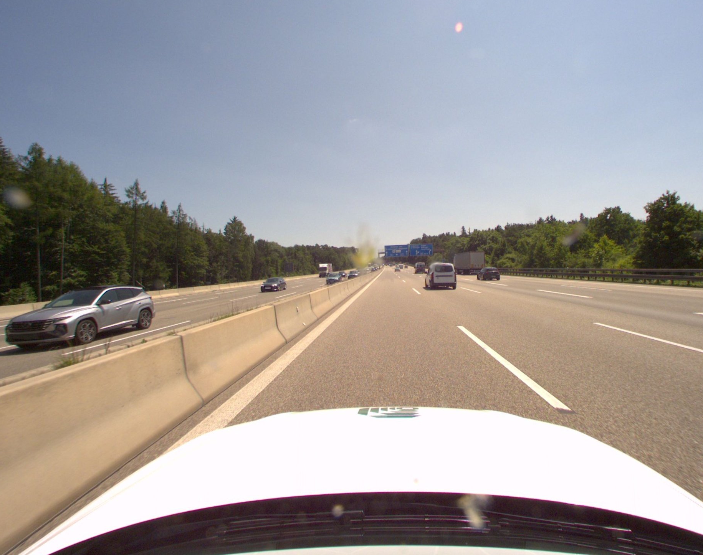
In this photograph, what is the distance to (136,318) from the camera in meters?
13.9

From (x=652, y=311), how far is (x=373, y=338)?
30.9ft

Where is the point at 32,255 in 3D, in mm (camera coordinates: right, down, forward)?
(-51318, -3622, 65305)

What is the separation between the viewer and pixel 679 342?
6549mm

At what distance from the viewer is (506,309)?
1286 cm

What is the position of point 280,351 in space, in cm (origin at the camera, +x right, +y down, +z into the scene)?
(-128, 136, 716)

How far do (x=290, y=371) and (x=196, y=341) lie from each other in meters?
1.53

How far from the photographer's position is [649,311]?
36.0 feet

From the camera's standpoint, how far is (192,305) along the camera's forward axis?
2724 cm

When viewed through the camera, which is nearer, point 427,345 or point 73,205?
point 427,345

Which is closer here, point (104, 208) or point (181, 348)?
point (181, 348)

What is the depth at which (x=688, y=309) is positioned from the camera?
11059mm

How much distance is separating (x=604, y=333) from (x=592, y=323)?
1.45 metres

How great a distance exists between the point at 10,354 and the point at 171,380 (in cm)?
1014

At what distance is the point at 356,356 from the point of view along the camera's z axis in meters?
6.53

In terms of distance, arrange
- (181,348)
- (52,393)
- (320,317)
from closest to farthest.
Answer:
(52,393) < (181,348) < (320,317)

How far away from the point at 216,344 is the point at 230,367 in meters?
0.40

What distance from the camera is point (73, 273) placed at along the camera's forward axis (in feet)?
215

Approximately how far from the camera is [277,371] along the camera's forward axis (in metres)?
5.80

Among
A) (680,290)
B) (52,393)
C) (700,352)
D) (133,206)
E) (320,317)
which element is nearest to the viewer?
(52,393)

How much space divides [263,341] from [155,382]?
3.04 m

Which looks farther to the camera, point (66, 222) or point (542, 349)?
point (66, 222)

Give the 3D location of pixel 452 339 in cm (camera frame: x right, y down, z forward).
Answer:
(215, 128, 765)
